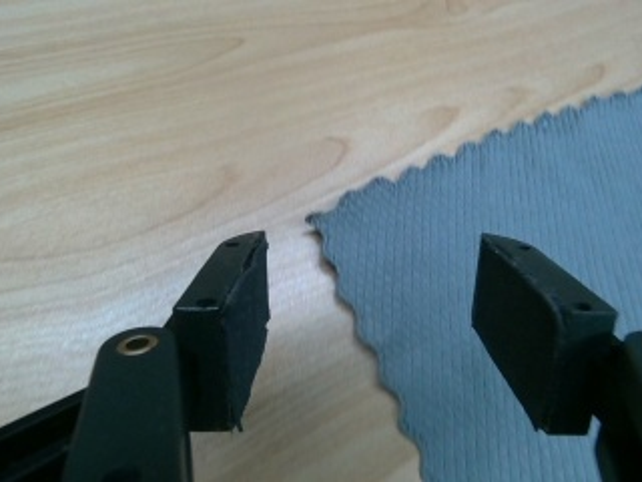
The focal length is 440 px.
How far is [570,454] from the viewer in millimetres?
119

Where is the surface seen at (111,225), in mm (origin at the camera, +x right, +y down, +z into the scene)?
(-66, -5, 137)

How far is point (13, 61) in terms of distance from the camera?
16.3 cm

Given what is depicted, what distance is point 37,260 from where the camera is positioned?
0.425 feet

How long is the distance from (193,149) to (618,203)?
0.521ft

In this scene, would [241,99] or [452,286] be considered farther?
[241,99]

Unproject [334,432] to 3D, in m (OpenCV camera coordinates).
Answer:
(0.004, 0.051, 0.116)

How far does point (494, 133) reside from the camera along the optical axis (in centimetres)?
17.1

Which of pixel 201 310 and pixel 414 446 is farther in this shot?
pixel 414 446

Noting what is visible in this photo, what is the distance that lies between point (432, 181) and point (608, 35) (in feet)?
0.456

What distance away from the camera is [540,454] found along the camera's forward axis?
0.119m

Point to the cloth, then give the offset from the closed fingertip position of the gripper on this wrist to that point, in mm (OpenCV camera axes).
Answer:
(588,201), offset (89, -22, 48)

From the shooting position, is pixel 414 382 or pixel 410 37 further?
pixel 410 37

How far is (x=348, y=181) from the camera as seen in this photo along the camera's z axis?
15.4 cm

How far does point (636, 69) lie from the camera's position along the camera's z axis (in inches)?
7.87

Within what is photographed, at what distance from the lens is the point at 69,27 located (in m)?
0.174

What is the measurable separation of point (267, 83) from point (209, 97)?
0.023 meters

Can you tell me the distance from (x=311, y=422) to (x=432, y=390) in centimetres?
3.5
